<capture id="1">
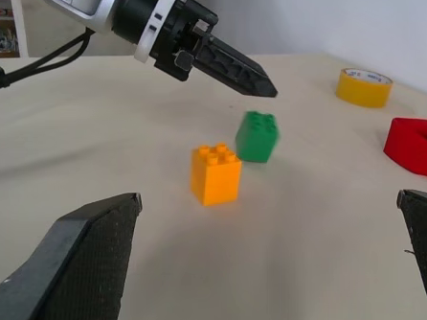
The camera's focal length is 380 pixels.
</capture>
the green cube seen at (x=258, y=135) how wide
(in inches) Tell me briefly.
Probably around 1.5 inches.

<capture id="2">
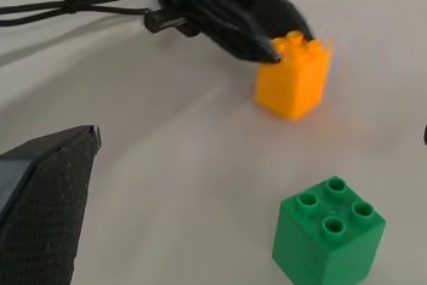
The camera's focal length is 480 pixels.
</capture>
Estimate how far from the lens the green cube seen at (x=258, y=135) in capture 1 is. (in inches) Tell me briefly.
Depth: 13.2 inches.

